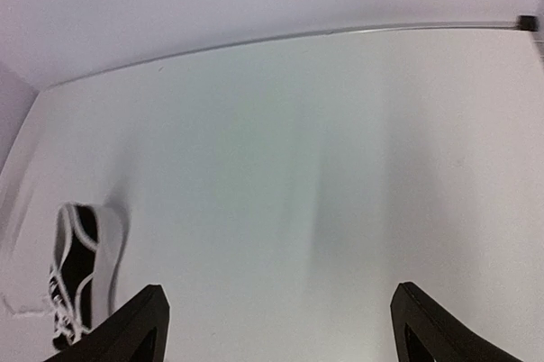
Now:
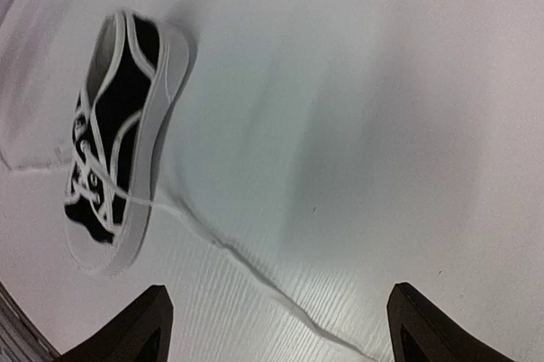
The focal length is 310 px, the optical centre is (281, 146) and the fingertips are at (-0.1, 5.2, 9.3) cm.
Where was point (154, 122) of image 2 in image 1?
[104, 279]
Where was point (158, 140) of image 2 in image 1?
[112, 291]
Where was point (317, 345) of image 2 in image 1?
out of view
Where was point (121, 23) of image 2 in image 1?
[68, 215]
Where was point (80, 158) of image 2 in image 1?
[55, 307]
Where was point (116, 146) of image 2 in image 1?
[77, 298]
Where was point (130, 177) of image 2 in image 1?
[91, 318]
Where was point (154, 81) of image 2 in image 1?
[98, 252]
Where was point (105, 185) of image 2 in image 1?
[74, 324]
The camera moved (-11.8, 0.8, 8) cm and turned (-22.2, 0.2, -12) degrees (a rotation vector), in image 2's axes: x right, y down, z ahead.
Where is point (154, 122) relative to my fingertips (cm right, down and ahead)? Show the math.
Same point in image 1: (104, 279)
Lens distortion: too large to triangulate
Depth by eye ~ 25.4 cm
Right of the camera ~ -11.1 cm
Down from the camera ~ -2.1 cm
Offset = (right, down, depth) - fingertips = (-11.1, -2.1, 25.4) - (-0.1, 5.2, 9.3) = (-11.0, -7.3, 16.1) cm
Is that point where the fingertips would close? no
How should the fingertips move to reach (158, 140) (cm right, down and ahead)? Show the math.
Same point in image 1: (112, 291)
Lens distortion: too large to triangulate
Depth by eye ~ 27.6 cm
Right of the camera ~ -11.6 cm
Down from the camera ~ -0.6 cm
Offset = (right, down, depth) - fingertips = (-11.6, -0.6, 27.6) - (-0.1, 5.2, 9.3) = (-11.5, -5.8, 18.3) cm
Is that point where the fingertips would close? no
